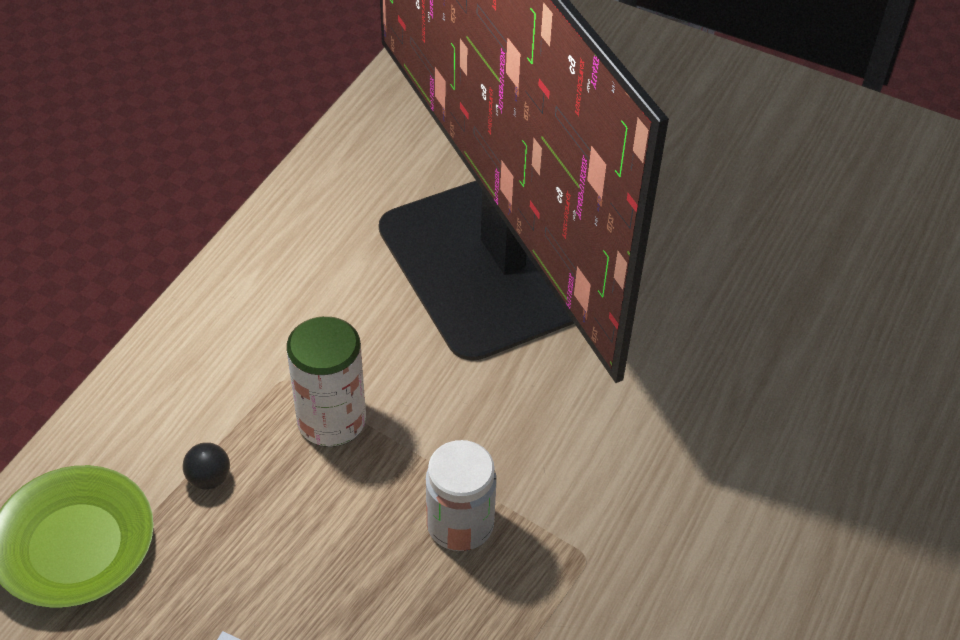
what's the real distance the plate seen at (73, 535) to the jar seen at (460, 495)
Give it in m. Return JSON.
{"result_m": 0.36}
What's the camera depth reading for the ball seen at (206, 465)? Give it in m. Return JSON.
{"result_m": 1.24}
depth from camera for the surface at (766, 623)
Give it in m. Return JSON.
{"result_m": 1.20}
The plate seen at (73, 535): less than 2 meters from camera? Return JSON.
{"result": true}
